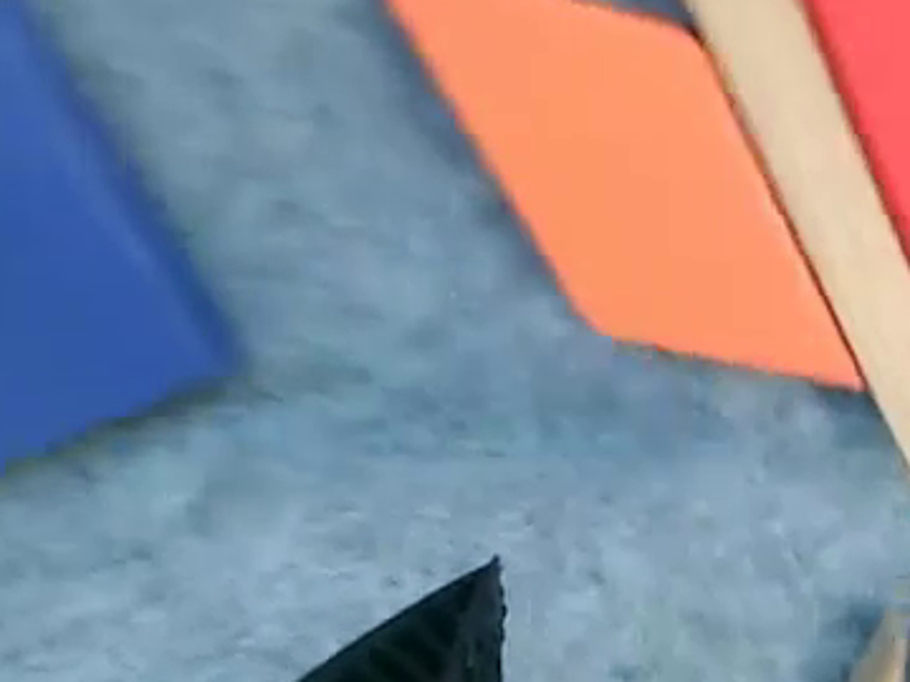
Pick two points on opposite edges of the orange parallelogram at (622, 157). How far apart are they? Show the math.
True span ≈ 2.5 cm
Endpoints: (523, 219), (725, 95)
Apparent span = √((725 − 523)² + (219 − 95)²) = 237 px
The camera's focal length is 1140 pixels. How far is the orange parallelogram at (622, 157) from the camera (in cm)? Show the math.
Depth = focal length × true span / apparent span = 1140 × 2.5 / 237 = 12.0 cm
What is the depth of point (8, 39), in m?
0.111
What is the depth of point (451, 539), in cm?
15.2
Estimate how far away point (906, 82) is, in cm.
11.7
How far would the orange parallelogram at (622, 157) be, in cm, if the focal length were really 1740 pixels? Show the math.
Depth = focal length × true span / apparent span = 1740 × 2.5 / 237 = 18.4 cm
